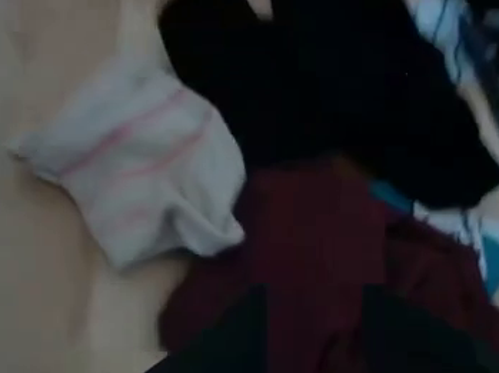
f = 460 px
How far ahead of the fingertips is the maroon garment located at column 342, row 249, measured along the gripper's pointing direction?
7.9 cm or so.
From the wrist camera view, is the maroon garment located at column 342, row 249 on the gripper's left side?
no
